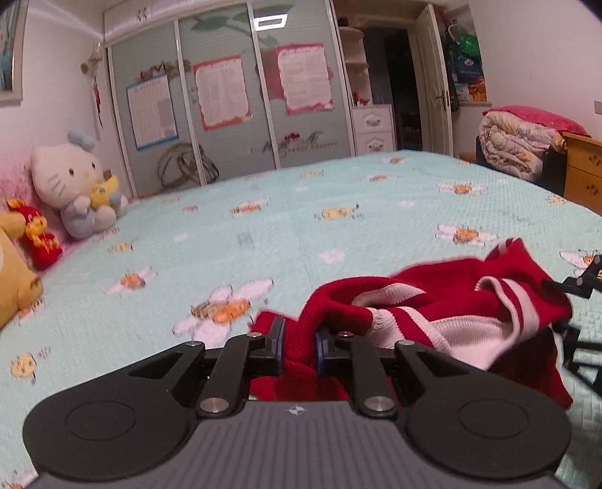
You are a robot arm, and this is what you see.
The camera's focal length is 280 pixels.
Who is nearer to the camera, the spot at (261, 207) or the spot at (353, 100)? Answer in a sentence.

Of the spot at (261, 207) and the spot at (353, 100), the lower depth value goes to the spot at (261, 207).

distance from the spot at (74, 327) to the spot at (261, 207)? Answer in a sentence.

The spot at (261, 207) lies at a distance from the spot at (74, 327) of about 69.4 cm.

Depth reading at the spot at (282, 123)? Answer in a sentence.

The spot at (282, 123) lies at roughly 221.2 cm from the camera.

From where this photo was taken, how far away is the spot at (74, 327)? Answer in a sentence.

In camera coordinates, the spot at (74, 327) has a depth of 44.5 cm.

Which of the spot at (399, 169) and the spot at (117, 82) is at the greater distance from the camera? Answer in a sentence.

Of the spot at (399, 169) and the spot at (117, 82), the more remote from the camera is the spot at (117, 82).

What's the z-distance of the spot at (523, 137) from the camera? Tell me briefly.

The spot at (523, 137) sits 110.5 cm from the camera.

